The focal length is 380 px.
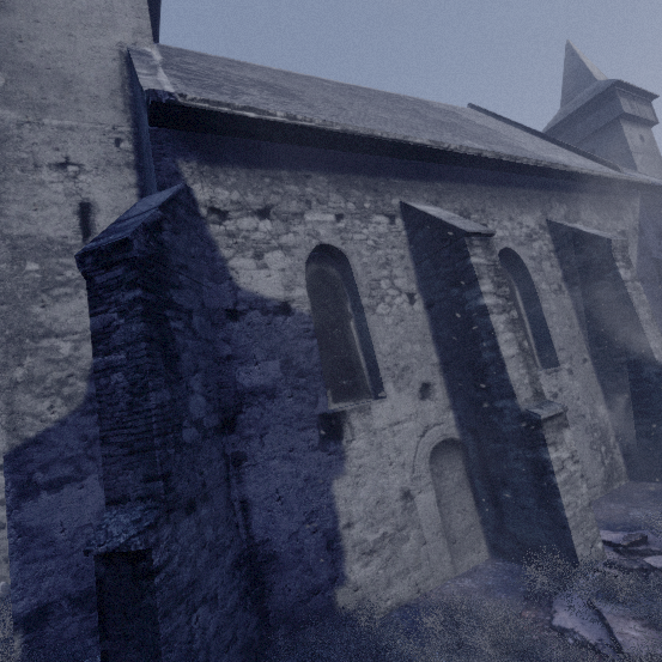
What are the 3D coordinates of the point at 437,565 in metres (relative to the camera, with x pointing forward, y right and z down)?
(5.70, 1.59, 3.50)

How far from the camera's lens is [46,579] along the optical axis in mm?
5512

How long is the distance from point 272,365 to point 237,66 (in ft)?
31.6

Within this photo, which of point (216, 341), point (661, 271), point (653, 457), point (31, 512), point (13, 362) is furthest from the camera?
point (661, 271)

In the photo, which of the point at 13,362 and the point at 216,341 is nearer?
the point at 216,341

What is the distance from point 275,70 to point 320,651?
13.9 m

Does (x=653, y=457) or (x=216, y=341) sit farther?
(x=653, y=457)

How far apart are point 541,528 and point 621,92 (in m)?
24.2

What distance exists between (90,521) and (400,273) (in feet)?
21.0

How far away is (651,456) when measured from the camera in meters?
7.81

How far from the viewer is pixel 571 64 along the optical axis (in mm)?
22407

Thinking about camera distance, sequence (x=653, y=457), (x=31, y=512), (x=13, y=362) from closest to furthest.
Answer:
(x=31, y=512) < (x=13, y=362) < (x=653, y=457)

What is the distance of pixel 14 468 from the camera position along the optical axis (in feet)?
18.6

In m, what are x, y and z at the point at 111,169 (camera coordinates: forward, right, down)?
(7.44, -4.27, -3.15)

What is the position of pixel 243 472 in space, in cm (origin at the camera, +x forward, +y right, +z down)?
(484, -111, 179)

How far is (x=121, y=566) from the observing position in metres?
3.24

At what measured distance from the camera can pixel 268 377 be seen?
17.3ft

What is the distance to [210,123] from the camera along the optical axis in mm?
5485

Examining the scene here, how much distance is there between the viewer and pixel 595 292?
27.5 feet

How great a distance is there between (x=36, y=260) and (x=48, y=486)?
12.2ft

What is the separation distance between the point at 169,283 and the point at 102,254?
0.71 m

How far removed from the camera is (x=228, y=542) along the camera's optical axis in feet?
14.2

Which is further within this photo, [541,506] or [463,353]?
[463,353]
